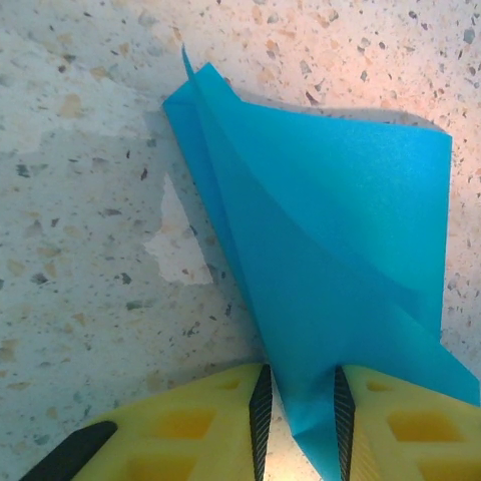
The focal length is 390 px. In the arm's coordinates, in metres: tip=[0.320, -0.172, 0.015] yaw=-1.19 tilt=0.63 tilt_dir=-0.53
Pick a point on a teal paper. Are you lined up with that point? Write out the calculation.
Teal paper: at (328, 207)
Spot straight below the gripper: (299, 380)
Error right in the picture ≈ 0.008 m
Error up in the picture ≈ 0.042 m
Picture right, in the arm's axes = (cos(yaw), sin(yaw)) = (cos(-1.19), sin(-1.19)) = (0.372, -0.928)
Picture up, in the arm's axes = (-sin(yaw), cos(yaw)) = (0.928, 0.372)
Move = error right × picture right + error up × picture up = 0.008 × (0.372, -0.928) + 0.042 × (0.928, 0.372) = (0.042, 0.008) m
New position = tip + move = (0.320, -0.172) + (0.042, 0.008) = (0.362, -0.164) m
Distance to move = √(0.042² + 0.008²) = 0.043 m
Lined up (within 0.02 m)? 0.043 ≥ 0.02, so no
